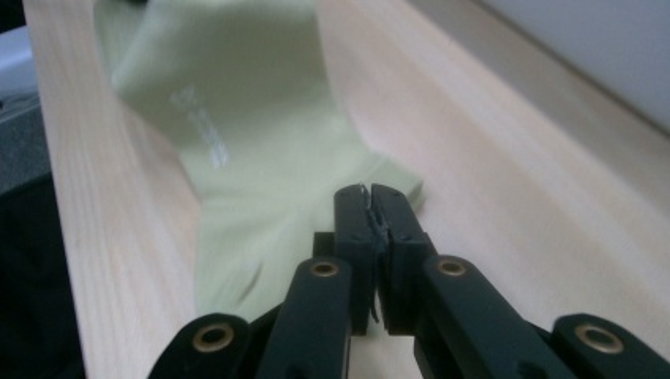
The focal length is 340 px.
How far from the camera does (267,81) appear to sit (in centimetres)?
14.4

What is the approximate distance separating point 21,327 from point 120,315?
137 millimetres

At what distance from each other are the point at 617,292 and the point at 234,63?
16.4 cm

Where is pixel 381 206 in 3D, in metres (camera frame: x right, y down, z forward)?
(0.012, 0.004, 0.085)

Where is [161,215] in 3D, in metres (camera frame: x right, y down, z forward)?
(-0.078, 0.012, 0.154)

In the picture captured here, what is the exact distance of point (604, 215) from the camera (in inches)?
5.42

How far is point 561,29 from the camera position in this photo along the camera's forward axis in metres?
0.165

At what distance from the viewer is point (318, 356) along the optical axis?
0.155 feet

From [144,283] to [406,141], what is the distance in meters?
0.129

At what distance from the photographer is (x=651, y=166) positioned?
0.146m

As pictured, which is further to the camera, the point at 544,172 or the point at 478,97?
the point at 478,97

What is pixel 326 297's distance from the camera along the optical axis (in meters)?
0.058

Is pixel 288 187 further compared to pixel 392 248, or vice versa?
pixel 288 187

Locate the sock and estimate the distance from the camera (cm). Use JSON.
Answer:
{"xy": [237, 142], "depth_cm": 15.0}

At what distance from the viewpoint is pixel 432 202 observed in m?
0.146

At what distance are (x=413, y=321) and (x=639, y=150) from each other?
148 mm

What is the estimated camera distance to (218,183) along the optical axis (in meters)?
0.148

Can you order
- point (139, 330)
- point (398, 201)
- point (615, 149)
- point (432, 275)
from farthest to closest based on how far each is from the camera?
point (615, 149), point (139, 330), point (398, 201), point (432, 275)
